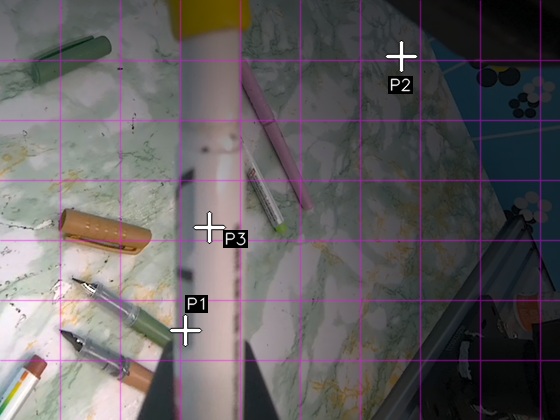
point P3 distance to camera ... 5.6 centimetres
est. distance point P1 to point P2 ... 59.9 centimetres
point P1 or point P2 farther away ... point P2
